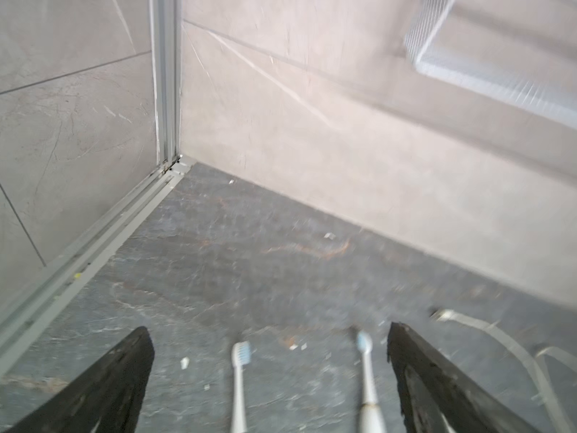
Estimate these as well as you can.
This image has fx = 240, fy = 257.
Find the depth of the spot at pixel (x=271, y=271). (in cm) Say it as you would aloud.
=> thirty-eight centimetres
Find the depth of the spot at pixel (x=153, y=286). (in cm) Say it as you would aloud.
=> thirty-one centimetres
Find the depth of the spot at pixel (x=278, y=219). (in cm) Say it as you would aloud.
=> forty-six centimetres
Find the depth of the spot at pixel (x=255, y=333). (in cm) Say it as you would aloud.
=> thirty-one centimetres
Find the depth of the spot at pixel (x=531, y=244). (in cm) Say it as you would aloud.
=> fifty centimetres
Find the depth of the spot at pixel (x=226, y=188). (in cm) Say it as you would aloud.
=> forty-eight centimetres
